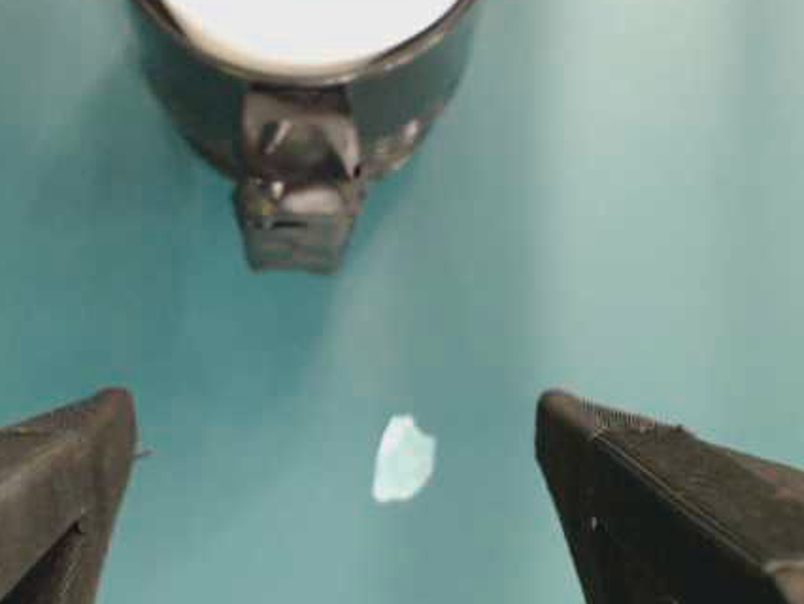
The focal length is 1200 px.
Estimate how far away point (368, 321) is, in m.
0.265
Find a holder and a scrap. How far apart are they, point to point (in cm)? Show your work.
Holder: pixel (299, 102), depth ≈ 20.9 cm
Scrap: pixel (402, 457), depth ≈ 25.9 cm
Gap in the image plane ≈ 6.9 cm
Depth gap = 25.9 - 20.9 = 5.0 cm
Total distance = √(gap in the image plane² + depth gap²) = √(6.9² + 5.0²) = 8.5 cm
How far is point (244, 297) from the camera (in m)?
0.265
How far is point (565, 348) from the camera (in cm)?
26.5
